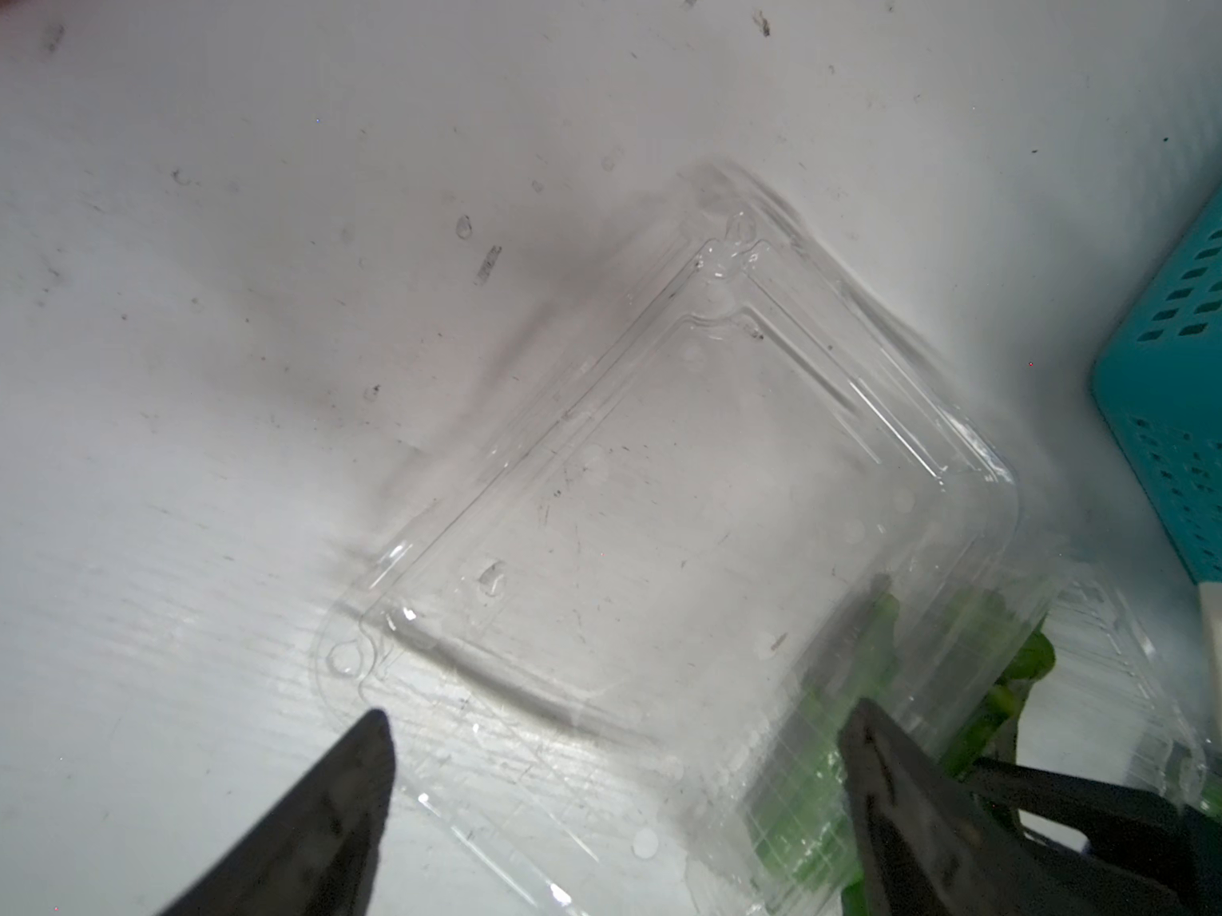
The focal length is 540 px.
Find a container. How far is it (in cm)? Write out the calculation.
Position in the image: (715, 553)
Endpoints: (492, 869), (897, 345)
Size in the image = √((897 − 492)² + (869 − 345)²) = 662 px
Physical size ≈ 21.5 cm
Depth = focal length × physical size / size in the image = 540 × 21.5 / 662 = 17.5 cm
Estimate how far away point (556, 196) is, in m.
0.150
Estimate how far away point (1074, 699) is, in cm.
25.6
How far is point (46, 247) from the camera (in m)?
0.117
